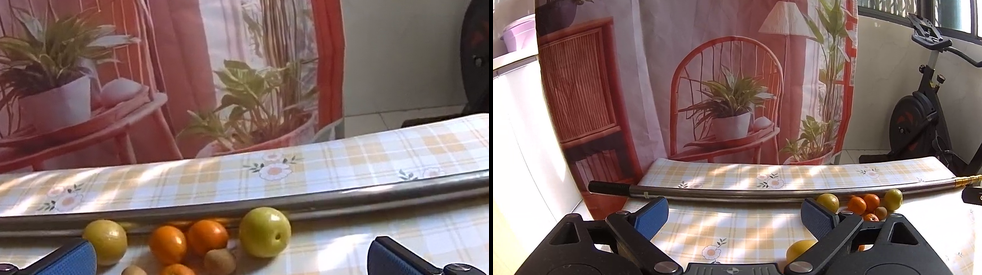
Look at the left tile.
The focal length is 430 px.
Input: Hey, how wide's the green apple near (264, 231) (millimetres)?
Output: 48 millimetres
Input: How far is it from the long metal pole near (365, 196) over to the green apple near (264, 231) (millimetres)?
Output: 111 millimetres
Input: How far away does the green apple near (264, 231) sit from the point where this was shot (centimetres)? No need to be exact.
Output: 37 centimetres
